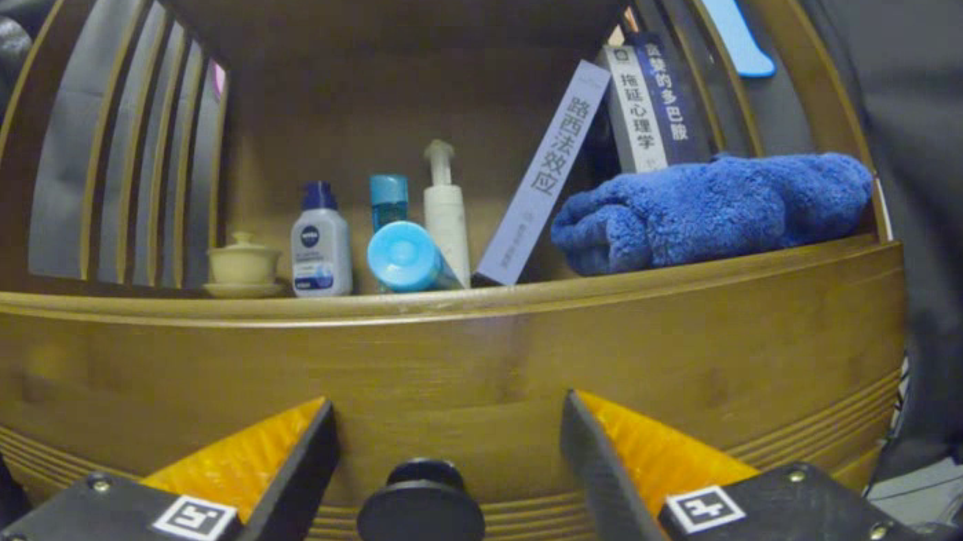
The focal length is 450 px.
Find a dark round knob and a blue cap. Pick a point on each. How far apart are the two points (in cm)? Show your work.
Dark round knob: pixel (407, 511), depth ≈ 10.8 cm
Blue cap: pixel (407, 263), depth ≈ 19.4 cm
Offset across the image ≈ 7.8 cm
Depth offset = 19.4 - 10.8 = 8.6 cm
Straight-line distance = √(offset across the image² + depth offset²) = √(7.8² + 8.6²) = 11.6 cm
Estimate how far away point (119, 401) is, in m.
0.146
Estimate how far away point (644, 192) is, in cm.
19.6
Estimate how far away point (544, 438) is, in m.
0.151
